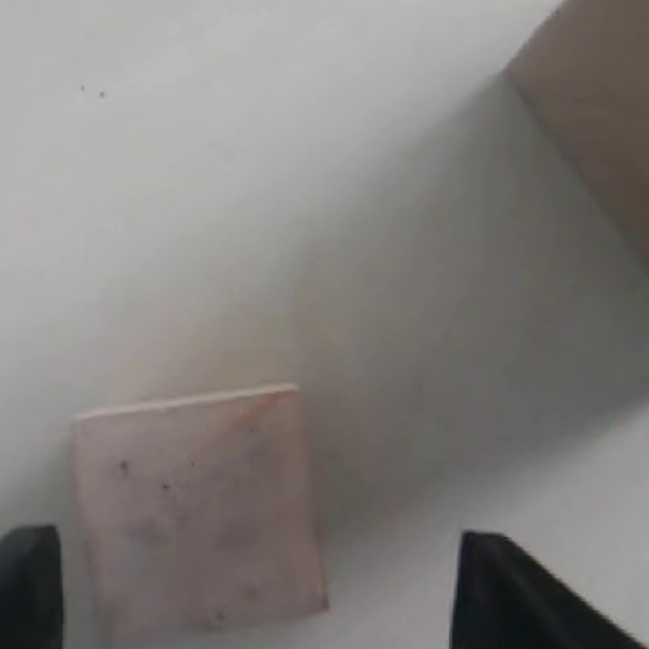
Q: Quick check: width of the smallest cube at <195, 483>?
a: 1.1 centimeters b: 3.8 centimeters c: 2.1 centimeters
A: b
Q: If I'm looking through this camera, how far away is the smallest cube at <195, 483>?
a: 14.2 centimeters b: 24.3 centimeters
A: a
